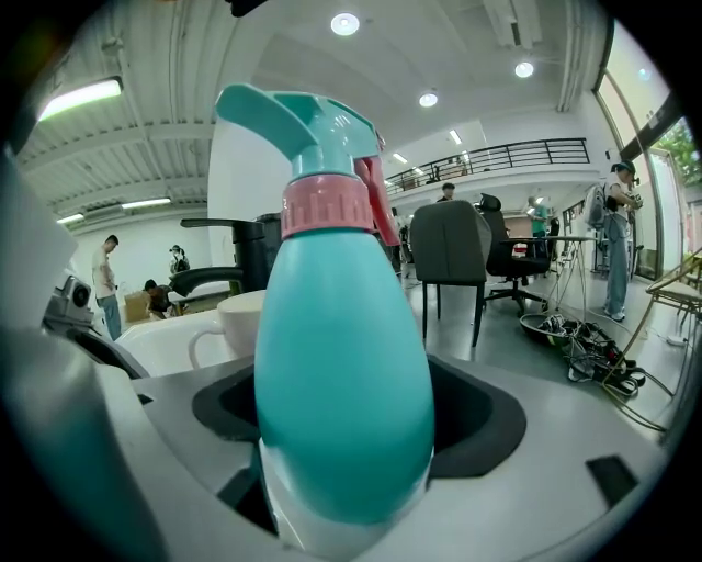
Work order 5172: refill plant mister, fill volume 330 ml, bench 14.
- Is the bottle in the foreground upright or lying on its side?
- The bottle is upright.
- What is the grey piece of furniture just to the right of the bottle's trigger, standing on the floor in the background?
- A chair
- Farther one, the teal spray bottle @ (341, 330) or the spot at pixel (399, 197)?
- The spot at pixel (399, 197).
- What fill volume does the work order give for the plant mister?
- 330 ml
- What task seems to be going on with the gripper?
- The gripper seems to be picking up or handling a spray bottle.
